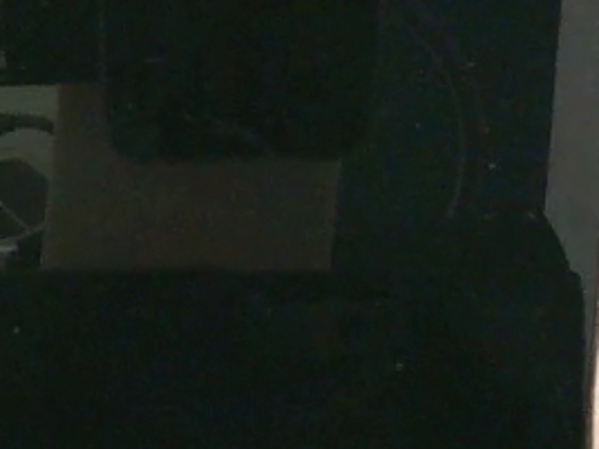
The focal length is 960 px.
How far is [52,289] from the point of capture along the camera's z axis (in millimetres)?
85

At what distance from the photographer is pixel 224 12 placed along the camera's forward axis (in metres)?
0.083

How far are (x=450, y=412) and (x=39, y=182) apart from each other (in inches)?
1.70

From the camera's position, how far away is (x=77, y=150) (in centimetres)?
8.3

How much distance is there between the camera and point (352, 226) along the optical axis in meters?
0.087

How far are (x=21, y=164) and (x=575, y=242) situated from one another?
5.0 centimetres

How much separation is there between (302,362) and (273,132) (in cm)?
2.1

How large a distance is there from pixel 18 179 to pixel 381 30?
0.034 metres

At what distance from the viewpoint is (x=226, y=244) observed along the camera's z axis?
8.6 centimetres

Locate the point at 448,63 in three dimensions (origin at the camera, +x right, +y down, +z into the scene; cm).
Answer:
(1.2, -1.4, 8.6)

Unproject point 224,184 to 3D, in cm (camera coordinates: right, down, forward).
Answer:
(-0.7, -0.4, 8.5)

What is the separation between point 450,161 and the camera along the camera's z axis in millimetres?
88

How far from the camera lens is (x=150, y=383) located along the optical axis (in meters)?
0.087

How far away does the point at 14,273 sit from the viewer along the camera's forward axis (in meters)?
0.085

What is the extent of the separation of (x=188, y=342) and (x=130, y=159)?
1.8 cm

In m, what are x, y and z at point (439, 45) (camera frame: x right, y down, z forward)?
(0.012, -0.015, 0.086)

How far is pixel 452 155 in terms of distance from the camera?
0.287 feet

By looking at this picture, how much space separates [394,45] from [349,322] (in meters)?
0.025
